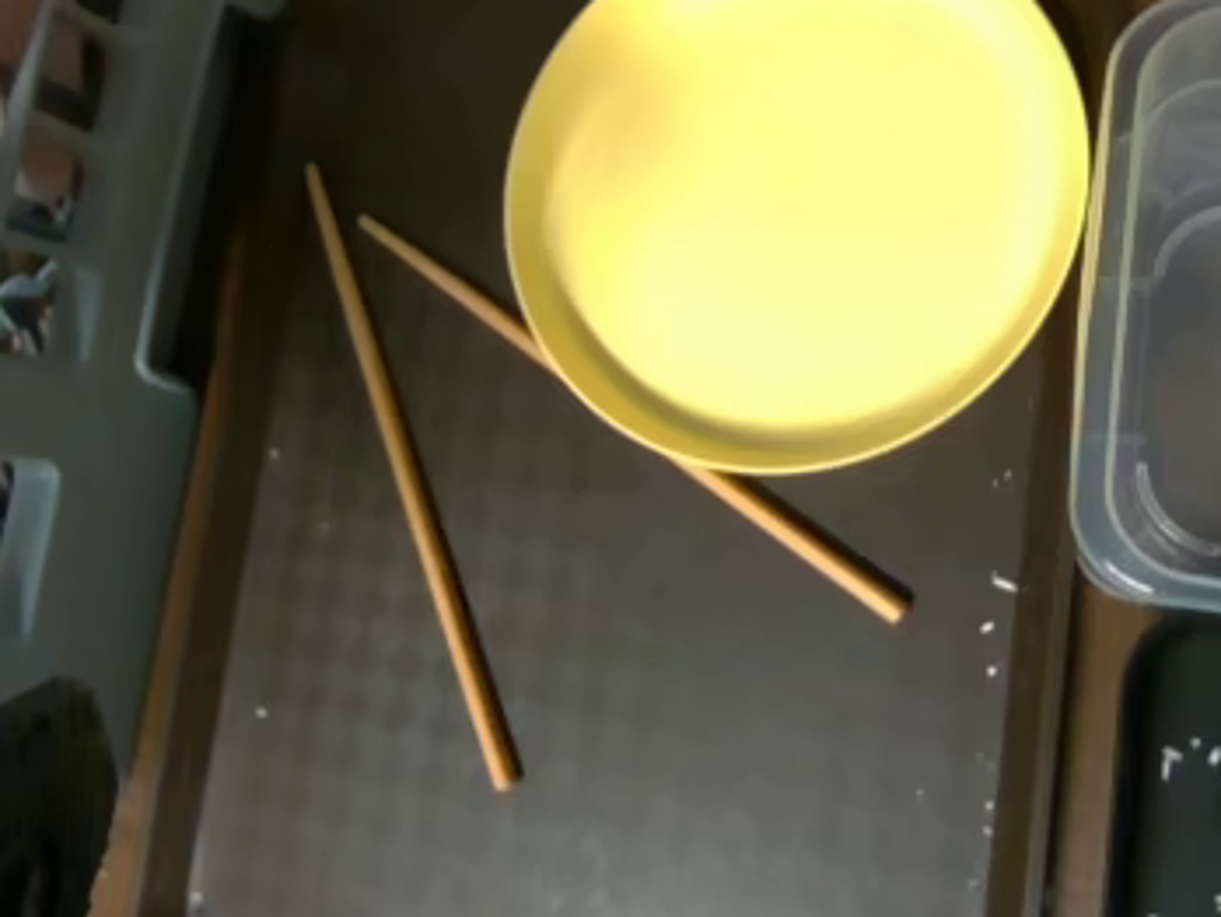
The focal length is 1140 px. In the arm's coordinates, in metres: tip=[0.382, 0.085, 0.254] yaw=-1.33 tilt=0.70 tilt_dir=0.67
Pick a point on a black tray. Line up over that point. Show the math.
Black tray: pixel (746, 845)
Where the gripper would land: (948, 651)
Error right in the image ≈ -0.061 m
Error up in the image ≈ -0.059 m
Image right, in the arm's axes = (cos(yaw), sin(yaw)) = (cos(-1.33), sin(-1.33)) = (0.238, -0.971)
Image up, in the arm's axes = (-sin(yaw), cos(yaw)) = (0.971, 0.238)
Move = error right × image right + error up × image up = -0.061 × (0.238, -0.971) + (-0.059) × (0.971, 0.238) = (-0.072, 0.045) m
New position = tip + move = (0.382, 0.085) + (-0.072, 0.045) = (0.310, 0.130) m
Length of the move = √((-0.072)² + 0.045²) = 0.085 m
Already lined up (within 0.02 m)? 0.085 ≥ 0.02, so no
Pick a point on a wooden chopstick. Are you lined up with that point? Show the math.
Wooden chopstick: pixel (729, 491)
Where the gripper would land: (948, 651)
Error right in the image ≈ -0.064 m
Error up in the image ≈ 0.048 m
Image right, in the arm's axes = (cos(yaw), sin(yaw)) = (cos(-1.33), sin(-1.33)) = (0.238, -0.971)
Image up, in the arm's axes = (-sin(yaw), cos(yaw)) = (0.971, 0.238)
Move = error right × image right + error up × image up = -0.064 × (0.238, -0.971) + 0.048 × (0.971, 0.238) = (0.031, 0.074) m
New position = tip + move = (0.382, 0.085) + (0.031, 0.074) = (0.413, 0.159) m
Length of the move = √(0.031² + 0.074²) = 0.080 m
Lined up (within 0.02 m)? 0.080 ≥ 0.02, so no
